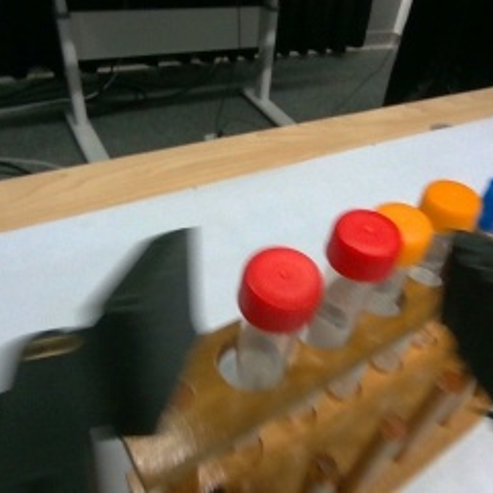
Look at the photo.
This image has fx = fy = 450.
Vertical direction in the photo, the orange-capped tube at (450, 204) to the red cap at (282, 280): down.
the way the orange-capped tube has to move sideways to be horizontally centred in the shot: left.
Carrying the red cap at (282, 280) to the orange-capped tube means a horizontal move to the right in the frame.
